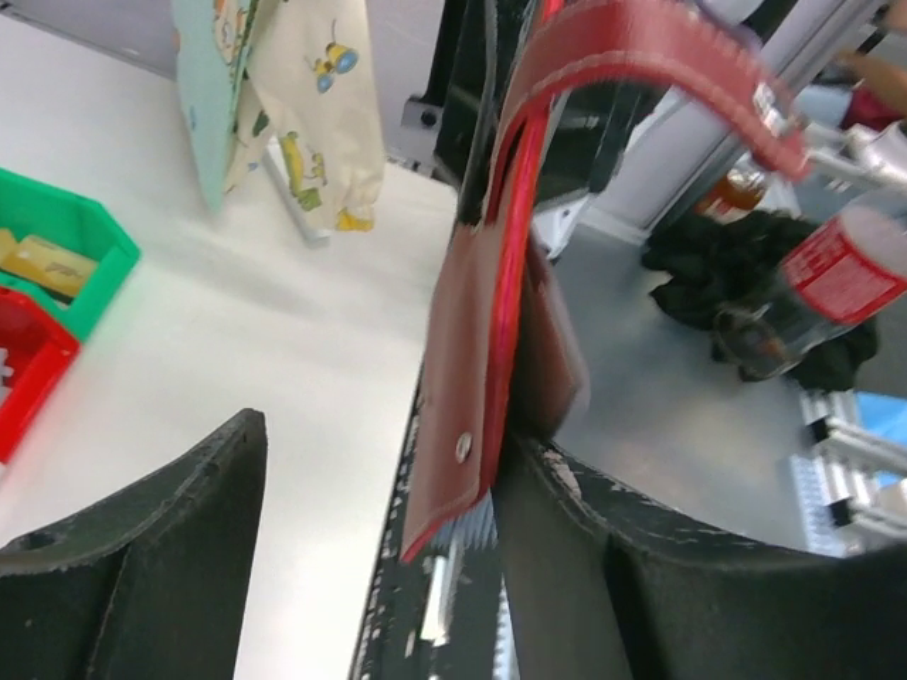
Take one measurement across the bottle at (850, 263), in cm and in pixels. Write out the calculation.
Real size ≈ 10.4 cm
Opposite edges: (824, 224), (880, 308)
Apparent size = √((880 − 824)² + (308 − 224)²) = 101 px
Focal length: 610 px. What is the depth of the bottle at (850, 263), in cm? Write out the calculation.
Distance from the camera = focal length × real size ÷ apparent size = 610 × 10.4 ÷ 101 = 62.8 cm
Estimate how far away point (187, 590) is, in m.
0.087
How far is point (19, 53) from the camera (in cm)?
76.3
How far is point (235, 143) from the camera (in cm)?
60.1
